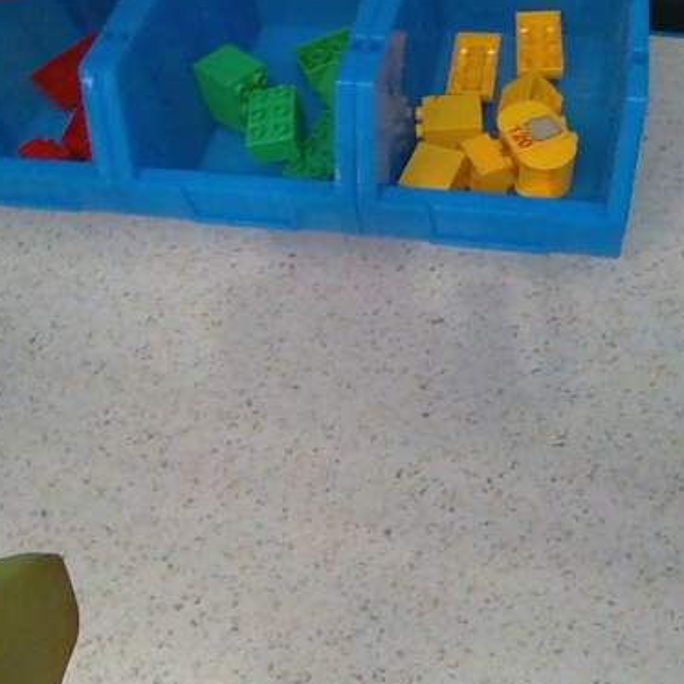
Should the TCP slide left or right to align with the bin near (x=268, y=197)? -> Left!
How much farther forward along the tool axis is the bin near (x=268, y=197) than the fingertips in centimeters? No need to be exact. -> Roughly 34 centimetres.
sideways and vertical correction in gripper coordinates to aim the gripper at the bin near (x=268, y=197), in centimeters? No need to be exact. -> Left 9 centimetres, down 5 centimetres.
